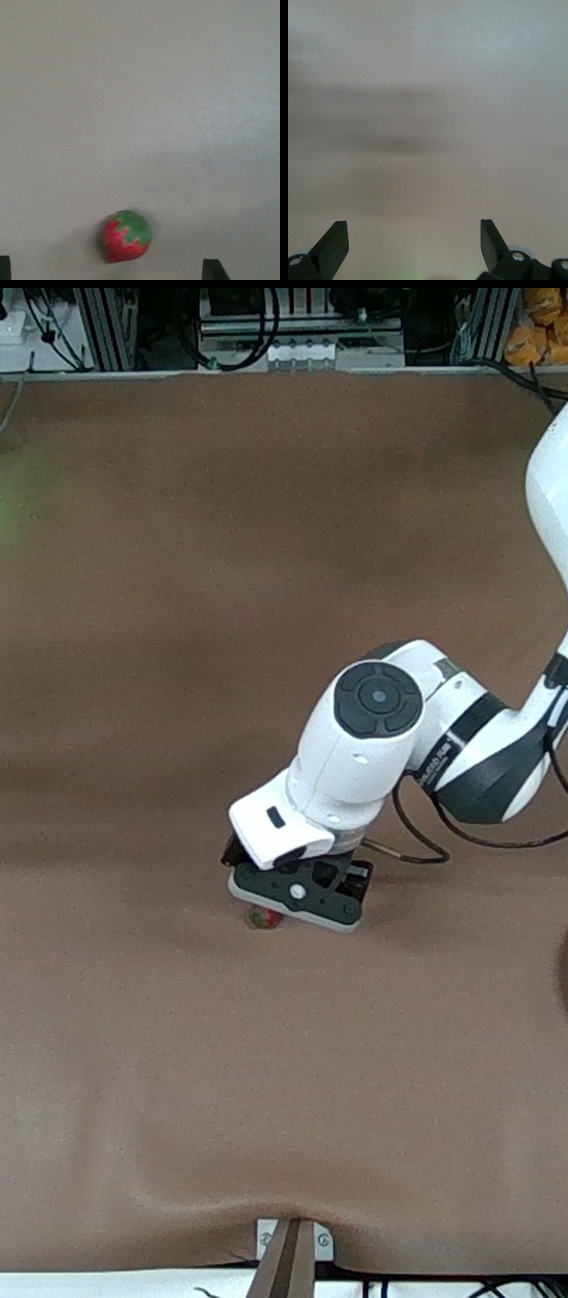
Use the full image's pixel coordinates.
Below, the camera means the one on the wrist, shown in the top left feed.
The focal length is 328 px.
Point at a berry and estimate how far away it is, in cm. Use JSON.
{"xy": [127, 235], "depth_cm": 20.2}
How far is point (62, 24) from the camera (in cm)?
24.3
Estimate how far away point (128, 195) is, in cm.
23.3
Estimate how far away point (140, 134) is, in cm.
24.0
